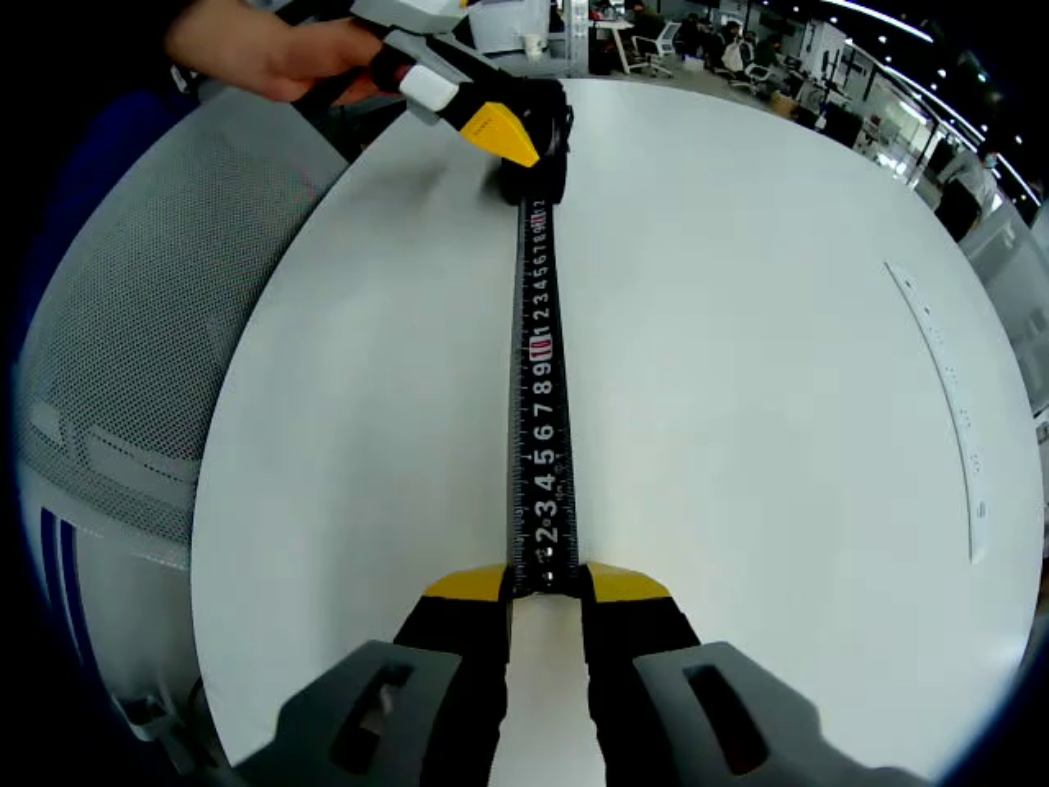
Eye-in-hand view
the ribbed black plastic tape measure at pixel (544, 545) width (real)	2.2 centimeters
